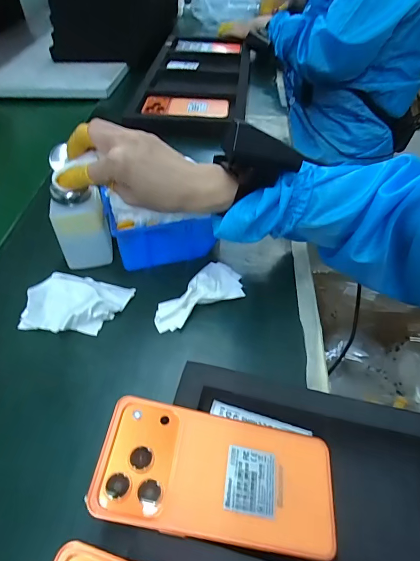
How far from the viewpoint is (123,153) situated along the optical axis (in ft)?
0.984

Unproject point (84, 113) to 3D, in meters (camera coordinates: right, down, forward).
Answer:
(-0.273, -0.364, 0.773)

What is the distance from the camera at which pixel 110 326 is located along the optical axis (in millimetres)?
365

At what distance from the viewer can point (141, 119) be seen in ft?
1.981

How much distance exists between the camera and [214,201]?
1.095 feet

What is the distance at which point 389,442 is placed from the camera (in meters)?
0.268

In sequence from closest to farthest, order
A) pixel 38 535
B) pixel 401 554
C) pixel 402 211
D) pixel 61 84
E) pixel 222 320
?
pixel 401 554
pixel 38 535
pixel 402 211
pixel 222 320
pixel 61 84

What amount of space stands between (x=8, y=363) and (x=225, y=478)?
0.764ft

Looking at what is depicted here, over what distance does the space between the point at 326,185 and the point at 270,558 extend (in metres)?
0.299

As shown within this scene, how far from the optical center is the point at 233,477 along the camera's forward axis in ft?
0.810

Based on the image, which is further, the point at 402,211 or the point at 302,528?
the point at 402,211

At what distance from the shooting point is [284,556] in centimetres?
22.5

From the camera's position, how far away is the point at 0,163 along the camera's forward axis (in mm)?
1022

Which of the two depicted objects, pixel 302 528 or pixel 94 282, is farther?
pixel 94 282

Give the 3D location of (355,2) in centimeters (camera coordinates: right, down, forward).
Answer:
(27.5, -52.4, 67.0)

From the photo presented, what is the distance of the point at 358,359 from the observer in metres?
0.802

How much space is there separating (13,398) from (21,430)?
32 mm

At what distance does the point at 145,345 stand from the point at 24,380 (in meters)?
0.113

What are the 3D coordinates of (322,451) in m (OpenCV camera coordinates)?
(0.085, 0.128, 0.269)

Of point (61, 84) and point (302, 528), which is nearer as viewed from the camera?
point (302, 528)

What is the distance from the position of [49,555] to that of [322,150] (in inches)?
36.57

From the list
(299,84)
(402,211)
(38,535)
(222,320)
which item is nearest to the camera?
(38,535)

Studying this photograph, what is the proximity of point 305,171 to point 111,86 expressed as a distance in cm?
54.9
